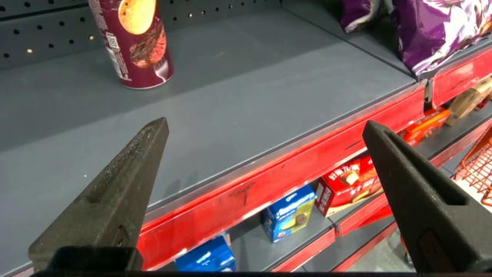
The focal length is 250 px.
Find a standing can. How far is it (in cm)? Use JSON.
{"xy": [131, 38], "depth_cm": 23.5}
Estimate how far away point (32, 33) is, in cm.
29.8
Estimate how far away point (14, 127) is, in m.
0.233
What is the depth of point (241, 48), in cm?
34.4
